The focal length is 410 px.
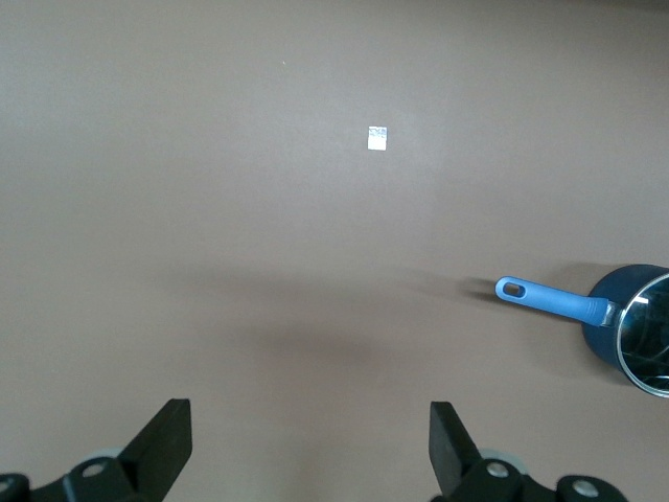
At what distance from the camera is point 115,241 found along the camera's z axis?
0.58 meters

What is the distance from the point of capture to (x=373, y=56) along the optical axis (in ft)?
1.78

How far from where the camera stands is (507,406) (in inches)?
24.29

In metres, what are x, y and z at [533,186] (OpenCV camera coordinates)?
(0.276, -0.097, 0.569)

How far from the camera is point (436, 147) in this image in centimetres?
56.1

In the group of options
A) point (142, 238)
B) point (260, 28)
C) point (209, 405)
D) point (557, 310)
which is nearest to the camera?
point (557, 310)

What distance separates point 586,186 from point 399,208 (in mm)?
267

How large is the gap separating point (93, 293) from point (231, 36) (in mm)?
414

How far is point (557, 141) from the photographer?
22.03 inches

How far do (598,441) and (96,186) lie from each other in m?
0.84

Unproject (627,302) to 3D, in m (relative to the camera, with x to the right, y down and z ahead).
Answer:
(0.367, 0.060, 0.509)

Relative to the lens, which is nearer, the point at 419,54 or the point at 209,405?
the point at 419,54

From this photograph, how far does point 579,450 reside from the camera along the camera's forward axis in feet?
2.06

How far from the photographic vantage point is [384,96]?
0.55m

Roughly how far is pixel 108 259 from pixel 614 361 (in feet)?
2.36

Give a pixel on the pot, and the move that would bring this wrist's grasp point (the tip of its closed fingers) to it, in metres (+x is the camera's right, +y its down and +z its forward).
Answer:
[617,315], offset (0.367, 0.014, 0.348)

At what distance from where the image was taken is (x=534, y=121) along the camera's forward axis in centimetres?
55.6

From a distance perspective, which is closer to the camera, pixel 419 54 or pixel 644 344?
pixel 419 54
